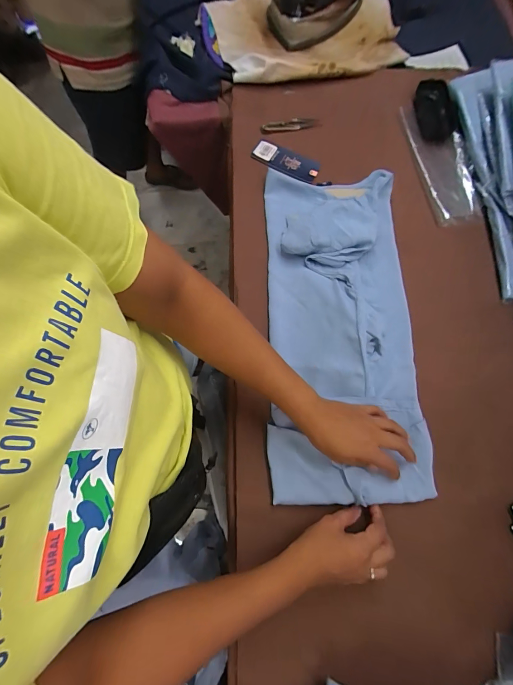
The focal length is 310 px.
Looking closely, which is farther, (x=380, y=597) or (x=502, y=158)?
(x=502, y=158)

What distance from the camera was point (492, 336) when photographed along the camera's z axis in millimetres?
491

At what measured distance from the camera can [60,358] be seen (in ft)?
0.55

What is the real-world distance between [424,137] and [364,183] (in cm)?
17.3

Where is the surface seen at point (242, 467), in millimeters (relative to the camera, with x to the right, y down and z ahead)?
(-20, 179, 442)

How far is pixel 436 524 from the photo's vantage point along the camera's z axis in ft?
1.39

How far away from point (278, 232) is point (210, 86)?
1.196 ft

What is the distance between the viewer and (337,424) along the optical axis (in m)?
0.36

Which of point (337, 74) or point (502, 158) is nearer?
point (502, 158)

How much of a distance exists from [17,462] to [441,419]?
1.672ft

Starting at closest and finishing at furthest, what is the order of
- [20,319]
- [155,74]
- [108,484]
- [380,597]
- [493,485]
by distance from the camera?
[20,319] < [108,484] < [380,597] < [493,485] < [155,74]

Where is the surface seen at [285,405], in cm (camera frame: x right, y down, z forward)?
(3.3, 7.3, 35.8)

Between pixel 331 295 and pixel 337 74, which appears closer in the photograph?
pixel 331 295

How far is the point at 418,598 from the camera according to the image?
390mm

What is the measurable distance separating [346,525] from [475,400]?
0.900ft

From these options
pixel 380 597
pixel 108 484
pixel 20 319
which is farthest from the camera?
pixel 380 597

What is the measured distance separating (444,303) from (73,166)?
54.0 centimetres

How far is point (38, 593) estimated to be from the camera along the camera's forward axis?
16.6 centimetres

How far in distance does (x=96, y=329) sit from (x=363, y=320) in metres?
0.35

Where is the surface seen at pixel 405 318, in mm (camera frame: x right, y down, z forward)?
(221, -36, 459)

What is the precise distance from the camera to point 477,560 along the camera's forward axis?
1.323ft

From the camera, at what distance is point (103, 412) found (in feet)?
0.64

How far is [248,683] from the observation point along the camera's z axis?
366mm
